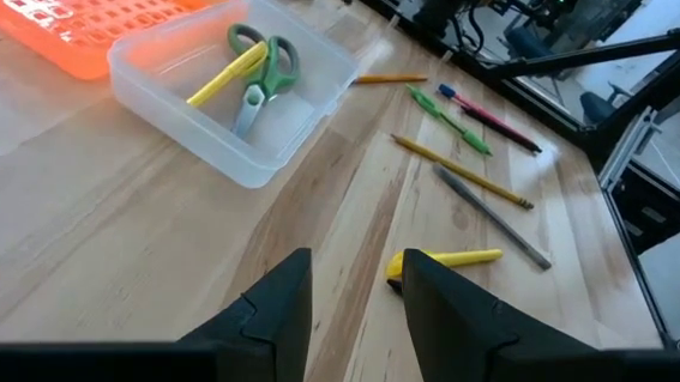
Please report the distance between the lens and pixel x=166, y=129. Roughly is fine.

25 centimeters from the camera.

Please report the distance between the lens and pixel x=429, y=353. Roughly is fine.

9 centimeters from the camera.

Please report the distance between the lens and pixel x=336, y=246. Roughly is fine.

27 centimeters from the camera.

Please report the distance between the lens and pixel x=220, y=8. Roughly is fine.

34 centimeters from the camera.

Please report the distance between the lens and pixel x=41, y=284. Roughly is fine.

17 centimeters from the camera.

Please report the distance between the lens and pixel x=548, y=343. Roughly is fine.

6 centimeters from the camera.

